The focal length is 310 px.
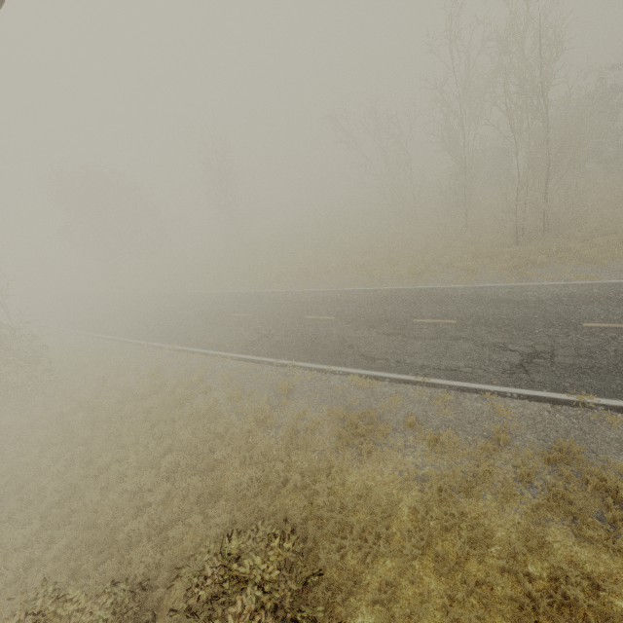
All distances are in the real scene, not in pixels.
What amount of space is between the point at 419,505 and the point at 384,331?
7.62 meters

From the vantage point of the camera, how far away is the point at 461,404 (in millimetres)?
9789

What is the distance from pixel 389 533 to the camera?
7207 mm

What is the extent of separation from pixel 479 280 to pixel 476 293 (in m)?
1.85

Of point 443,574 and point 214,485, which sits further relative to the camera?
point 214,485

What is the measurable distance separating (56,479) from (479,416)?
15.1m

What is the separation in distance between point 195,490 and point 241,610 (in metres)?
5.65

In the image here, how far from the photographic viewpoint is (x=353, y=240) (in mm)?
26938

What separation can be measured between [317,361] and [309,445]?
4.19 m

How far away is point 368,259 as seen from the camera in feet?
76.7

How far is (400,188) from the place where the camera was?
3059cm

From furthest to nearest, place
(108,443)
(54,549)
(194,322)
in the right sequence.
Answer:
(194,322), (108,443), (54,549)

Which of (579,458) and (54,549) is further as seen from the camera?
(54,549)

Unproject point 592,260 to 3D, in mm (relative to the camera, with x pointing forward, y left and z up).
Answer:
(14844, -13383, 2435)

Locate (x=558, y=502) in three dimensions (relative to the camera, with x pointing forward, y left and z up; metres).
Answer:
(6.87, -5.44, -4.22)

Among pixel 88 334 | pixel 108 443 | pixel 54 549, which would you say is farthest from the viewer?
pixel 88 334

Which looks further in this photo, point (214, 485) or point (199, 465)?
point (199, 465)

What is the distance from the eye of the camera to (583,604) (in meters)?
5.58

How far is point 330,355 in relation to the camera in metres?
13.6

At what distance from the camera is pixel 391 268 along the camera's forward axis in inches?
786

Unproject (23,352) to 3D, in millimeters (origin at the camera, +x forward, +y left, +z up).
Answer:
(18141, 16752, -2409)

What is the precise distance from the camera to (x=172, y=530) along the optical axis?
330 inches
